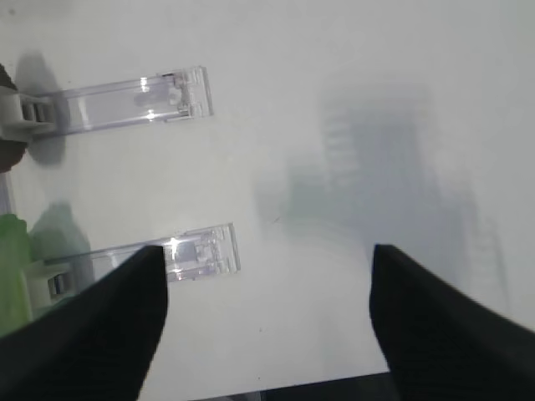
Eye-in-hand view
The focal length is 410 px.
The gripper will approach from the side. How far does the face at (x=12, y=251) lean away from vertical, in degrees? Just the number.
1
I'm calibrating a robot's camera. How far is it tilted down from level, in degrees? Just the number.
86
